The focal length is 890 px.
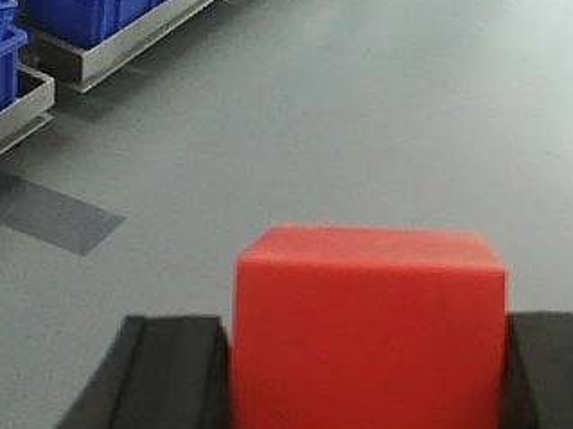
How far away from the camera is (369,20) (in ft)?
8.432

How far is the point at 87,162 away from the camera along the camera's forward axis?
1997mm

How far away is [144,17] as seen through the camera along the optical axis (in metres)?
2.056

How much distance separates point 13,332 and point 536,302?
36.18 inches

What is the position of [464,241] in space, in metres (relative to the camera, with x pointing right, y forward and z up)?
(0.024, 0.121, -0.004)

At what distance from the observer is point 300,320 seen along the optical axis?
0.107 meters

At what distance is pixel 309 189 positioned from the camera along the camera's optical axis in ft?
6.272

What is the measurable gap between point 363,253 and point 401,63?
2310 millimetres

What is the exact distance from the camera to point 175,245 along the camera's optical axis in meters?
1.768

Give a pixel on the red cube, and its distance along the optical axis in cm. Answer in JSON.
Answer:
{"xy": [370, 377], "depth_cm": 10.7}

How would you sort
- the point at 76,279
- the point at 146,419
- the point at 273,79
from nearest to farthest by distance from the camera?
the point at 146,419
the point at 76,279
the point at 273,79

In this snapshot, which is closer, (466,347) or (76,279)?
(466,347)

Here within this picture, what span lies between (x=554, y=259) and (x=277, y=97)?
0.831m

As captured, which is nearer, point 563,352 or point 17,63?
point 563,352

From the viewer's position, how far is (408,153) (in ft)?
6.604

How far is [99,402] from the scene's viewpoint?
0.100 m

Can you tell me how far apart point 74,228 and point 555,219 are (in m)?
0.972

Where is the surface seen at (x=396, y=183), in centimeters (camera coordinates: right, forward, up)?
(23.8, 192.0, 6.5)
